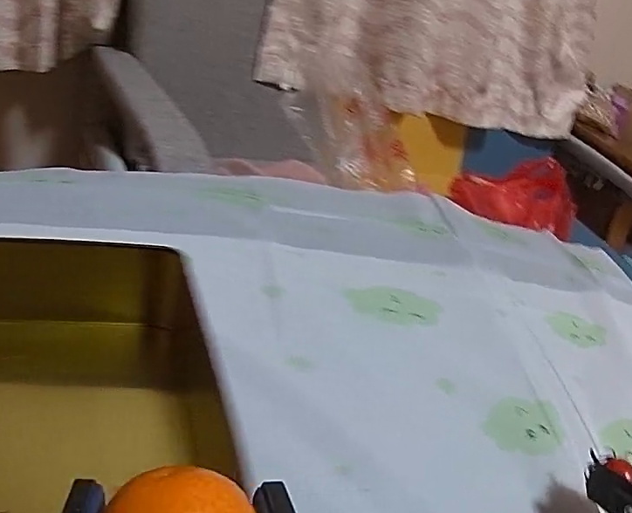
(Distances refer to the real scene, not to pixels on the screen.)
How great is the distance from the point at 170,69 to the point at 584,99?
1.196 meters

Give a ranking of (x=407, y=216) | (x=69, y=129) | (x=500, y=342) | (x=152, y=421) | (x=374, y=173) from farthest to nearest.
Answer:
(x=69, y=129)
(x=374, y=173)
(x=407, y=216)
(x=500, y=342)
(x=152, y=421)

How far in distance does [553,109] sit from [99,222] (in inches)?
52.29

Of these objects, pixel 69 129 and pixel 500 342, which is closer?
pixel 500 342

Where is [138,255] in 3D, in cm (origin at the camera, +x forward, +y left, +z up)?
(25.8, 8.8, 0.2)

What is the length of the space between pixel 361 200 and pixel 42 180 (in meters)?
0.282

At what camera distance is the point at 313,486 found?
222mm

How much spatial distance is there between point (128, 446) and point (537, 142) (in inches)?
54.73

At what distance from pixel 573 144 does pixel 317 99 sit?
96.5cm

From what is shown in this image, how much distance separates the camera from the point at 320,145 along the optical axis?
2.503ft

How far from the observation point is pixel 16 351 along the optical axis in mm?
234

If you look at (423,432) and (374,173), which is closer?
(423,432)

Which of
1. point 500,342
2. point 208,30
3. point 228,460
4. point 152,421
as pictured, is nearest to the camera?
point 228,460

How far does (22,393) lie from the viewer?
0.213m

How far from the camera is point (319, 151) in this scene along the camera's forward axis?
2.499ft

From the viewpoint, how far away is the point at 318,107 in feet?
2.524

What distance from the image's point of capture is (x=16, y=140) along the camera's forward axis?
1084mm

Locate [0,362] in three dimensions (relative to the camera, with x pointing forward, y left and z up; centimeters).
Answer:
(22.4, 15.2, -4.9)

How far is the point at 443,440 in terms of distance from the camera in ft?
0.888

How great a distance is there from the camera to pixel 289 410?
25.8 centimetres

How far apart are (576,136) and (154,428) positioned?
5.282ft

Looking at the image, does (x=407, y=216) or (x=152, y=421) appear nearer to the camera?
(x=152, y=421)

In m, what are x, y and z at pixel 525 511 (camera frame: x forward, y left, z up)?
(0.243, -0.117, -0.123)
